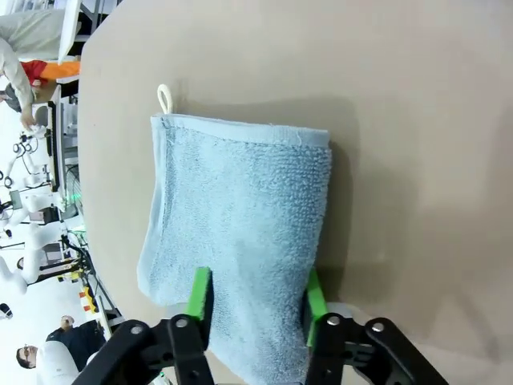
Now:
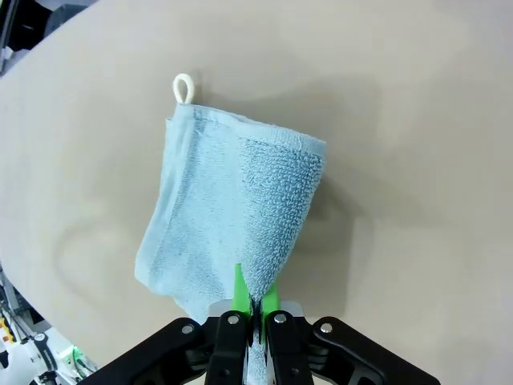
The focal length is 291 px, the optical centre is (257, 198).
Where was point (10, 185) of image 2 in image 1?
[104, 174]
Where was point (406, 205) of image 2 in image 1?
out of view
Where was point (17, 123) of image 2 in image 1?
[115, 89]
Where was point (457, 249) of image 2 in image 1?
out of view
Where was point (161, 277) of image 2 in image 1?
moved
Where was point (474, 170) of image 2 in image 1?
out of view
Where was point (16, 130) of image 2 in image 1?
[114, 99]
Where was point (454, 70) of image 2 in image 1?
out of view
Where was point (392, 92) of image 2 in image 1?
out of view
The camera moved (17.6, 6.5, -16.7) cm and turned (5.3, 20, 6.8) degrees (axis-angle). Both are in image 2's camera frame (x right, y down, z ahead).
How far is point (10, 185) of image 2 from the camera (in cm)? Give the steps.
Match in image 1: (104, 174)
Lens distortion: too large to triangulate
Depth ≈ 49.6 cm
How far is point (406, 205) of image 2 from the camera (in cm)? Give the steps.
Match in image 1: out of view, so can't triangulate
Depth ≈ 17.9 cm
